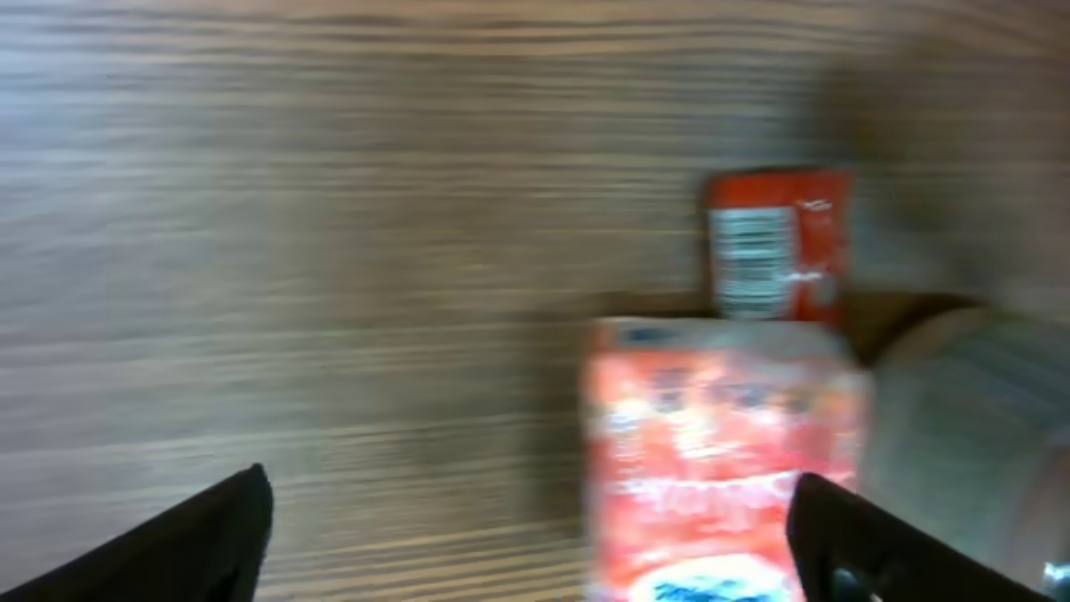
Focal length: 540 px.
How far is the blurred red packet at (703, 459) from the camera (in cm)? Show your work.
Real span: about 5.8 cm
Opposite edges: (589, 459), (856, 459)
Span in the image = 856 - 589 = 267 px
Distance from the camera = focal length * real span / span in the image = 540 * 5.8 / 267 = 11.7 cm
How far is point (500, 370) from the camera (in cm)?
13.3
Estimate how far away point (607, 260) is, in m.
0.13
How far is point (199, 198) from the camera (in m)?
0.11
